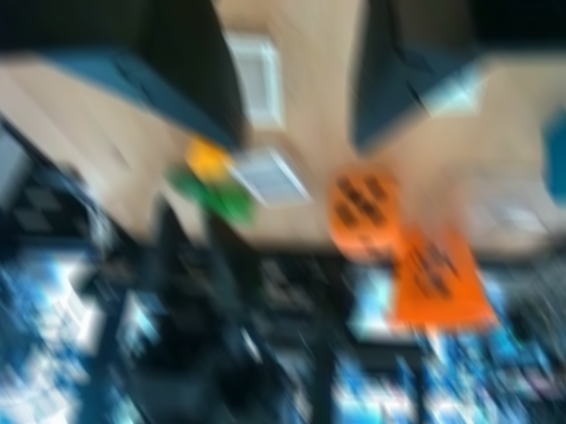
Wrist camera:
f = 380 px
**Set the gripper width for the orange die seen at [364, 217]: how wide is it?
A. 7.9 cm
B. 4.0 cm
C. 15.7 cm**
A

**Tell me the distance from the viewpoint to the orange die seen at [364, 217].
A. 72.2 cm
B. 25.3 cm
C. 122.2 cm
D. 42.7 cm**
D

